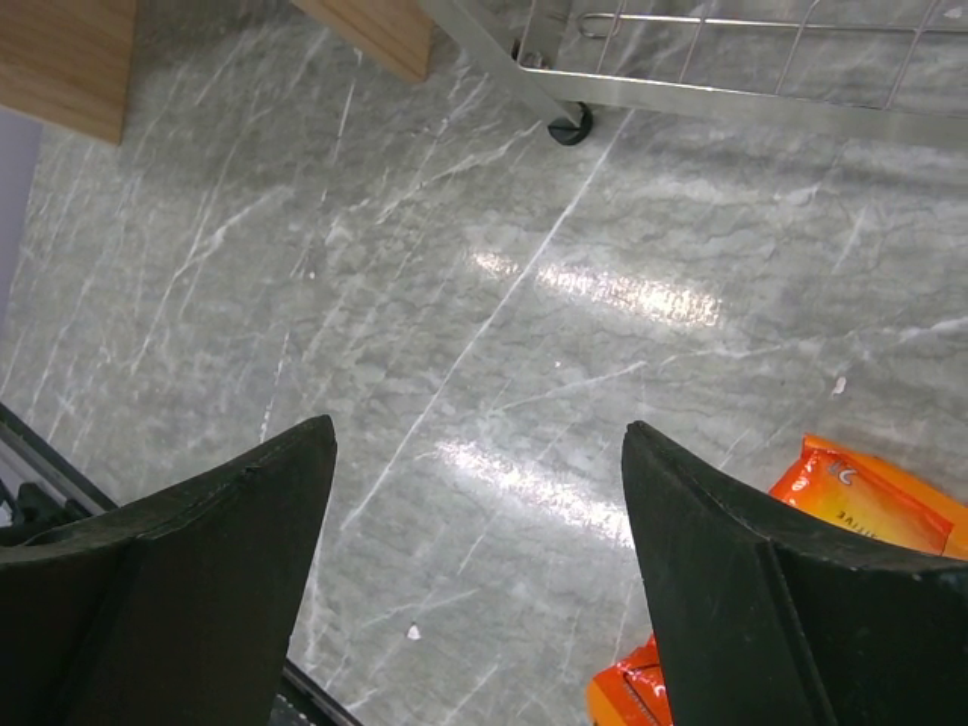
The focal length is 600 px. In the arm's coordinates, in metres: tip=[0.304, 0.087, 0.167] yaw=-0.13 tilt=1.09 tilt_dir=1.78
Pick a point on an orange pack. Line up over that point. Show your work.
Orange pack: at (852, 490)
Going straight down, the gripper lands at: (664, 431)
Error right in the image: about 0.076 m
Error up in the image: about -0.022 m
Image right, in the arm's axes = (cos(yaw), sin(yaw)) = (cos(-0.13), sin(-0.13)) = (0.992, -0.130)
Image up, in the arm's axes = (-sin(yaw), cos(yaw)) = (0.130, 0.992)
Move = error right * image right + error up * image up = 0.076 * (0.992, -0.130) + (-0.022) * (0.130, 0.992) = (0.073, -0.032) m
Target = tip + move = (0.304, 0.087) + (0.073, -0.032) = (0.377, 0.055) m
Length of the move = sqrt(0.073^2 + (-0.032)^2) = 0.080 m
Lined up before the move (within 0.02 m)? 0.080 >= 0.02, so no
